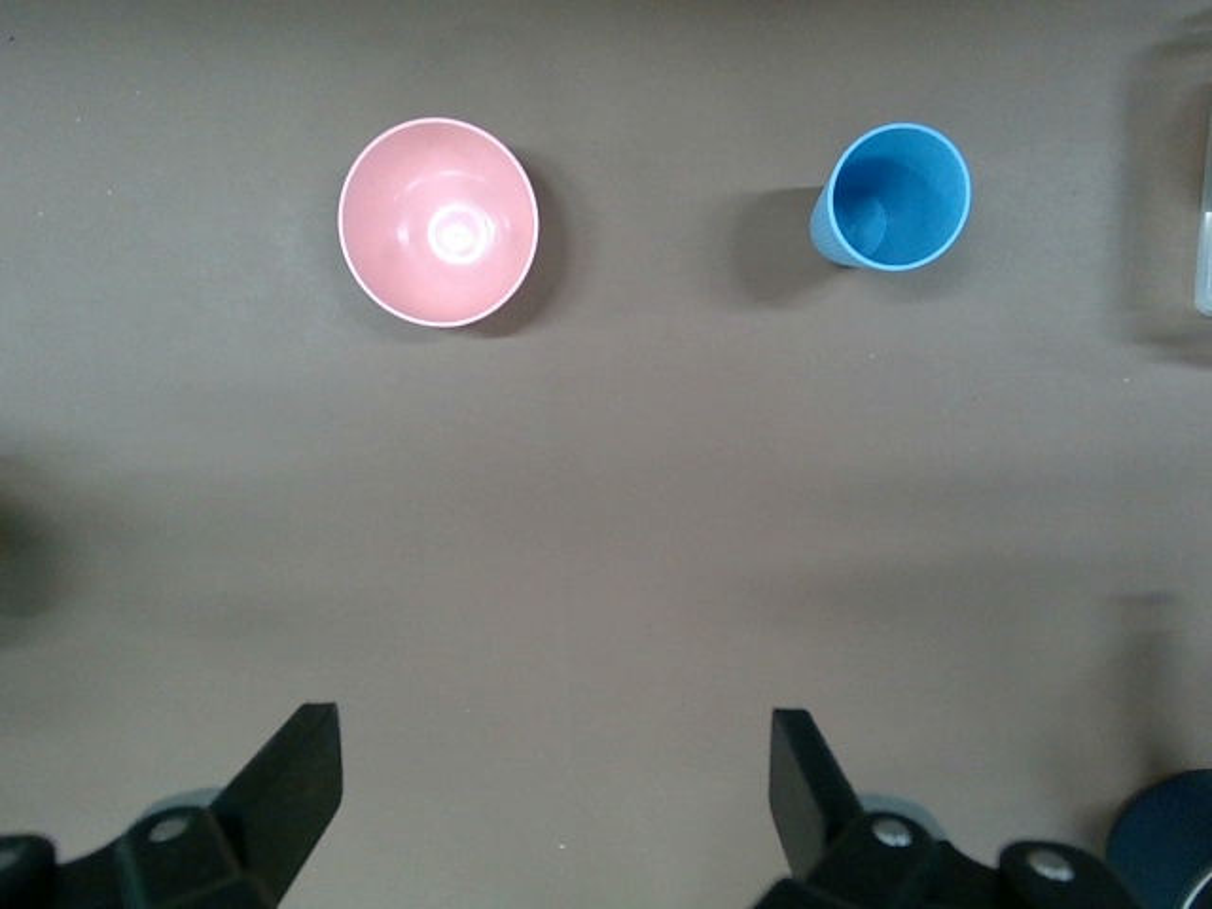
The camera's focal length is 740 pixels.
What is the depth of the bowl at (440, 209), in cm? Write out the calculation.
Actual size ≈ 13.4 cm
Edge pixels: (365, 149), (510, 294)
Size in the image = √((510 − 365)² + (294 − 149)²) = 205 px
Distance = focal length × actual size / size in the image = 740 × 13.4 / 205 = 48.4 cm
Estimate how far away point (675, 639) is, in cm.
58.3
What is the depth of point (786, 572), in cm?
57.0
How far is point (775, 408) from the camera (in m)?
0.551
